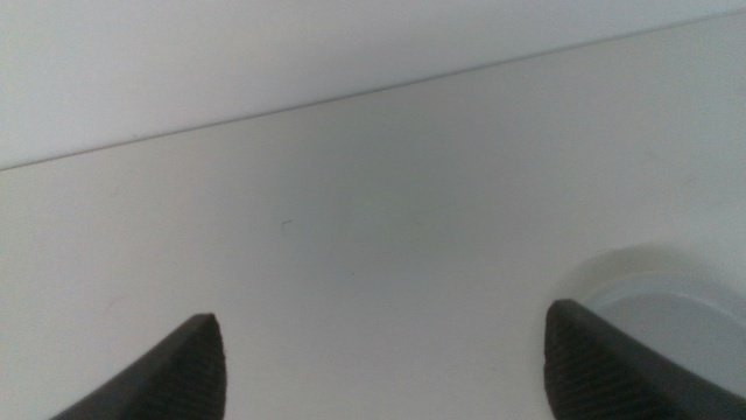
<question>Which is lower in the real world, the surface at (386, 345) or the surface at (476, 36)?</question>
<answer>The surface at (386, 345)</answer>
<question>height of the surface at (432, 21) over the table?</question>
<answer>0.086 m</answer>
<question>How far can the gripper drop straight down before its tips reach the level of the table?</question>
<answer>0.296 m</answer>
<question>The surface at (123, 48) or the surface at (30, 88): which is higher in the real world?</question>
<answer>The surface at (123, 48)</answer>
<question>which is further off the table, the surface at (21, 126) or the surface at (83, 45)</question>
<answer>The surface at (83, 45)</answer>
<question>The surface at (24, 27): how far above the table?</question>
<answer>0.148 m</answer>
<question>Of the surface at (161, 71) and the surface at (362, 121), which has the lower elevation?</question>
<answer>The surface at (362, 121)</answer>
